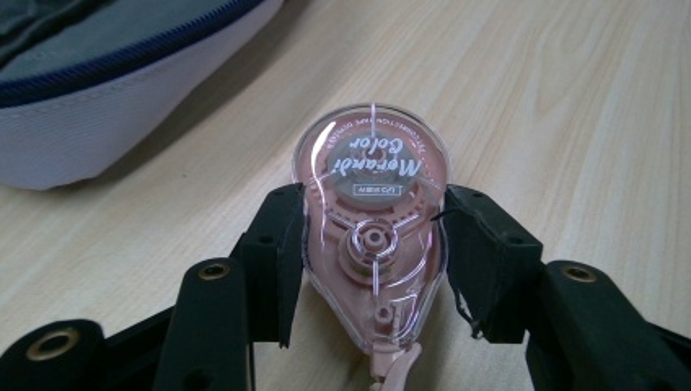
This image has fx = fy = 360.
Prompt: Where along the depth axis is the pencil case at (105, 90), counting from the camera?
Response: 10.8 centimeters

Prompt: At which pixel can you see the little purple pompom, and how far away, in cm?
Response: Can't see any little purple pompom

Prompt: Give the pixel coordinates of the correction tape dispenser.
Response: (374, 237)

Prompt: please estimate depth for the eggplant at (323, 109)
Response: Eggplant not found

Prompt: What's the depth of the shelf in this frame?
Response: Shelf not visible

